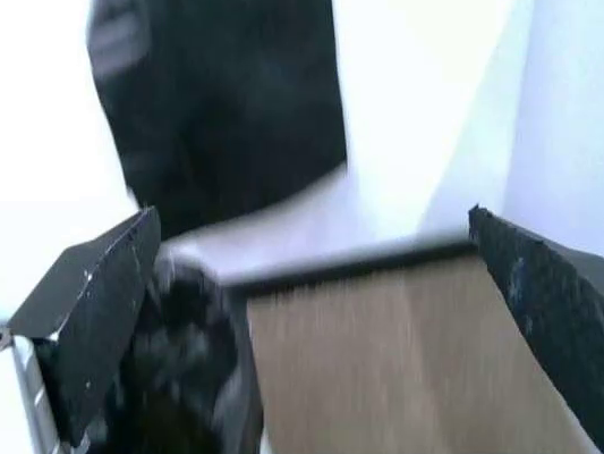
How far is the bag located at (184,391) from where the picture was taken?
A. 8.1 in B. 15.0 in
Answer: B
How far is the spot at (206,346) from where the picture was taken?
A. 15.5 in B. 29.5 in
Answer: A
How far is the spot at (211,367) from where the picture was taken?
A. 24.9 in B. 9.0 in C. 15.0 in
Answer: C
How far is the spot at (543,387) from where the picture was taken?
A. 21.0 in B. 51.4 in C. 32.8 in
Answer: A
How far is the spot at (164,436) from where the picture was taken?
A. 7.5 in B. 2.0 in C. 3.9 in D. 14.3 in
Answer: D
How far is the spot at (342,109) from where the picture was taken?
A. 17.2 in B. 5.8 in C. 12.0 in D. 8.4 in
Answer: A
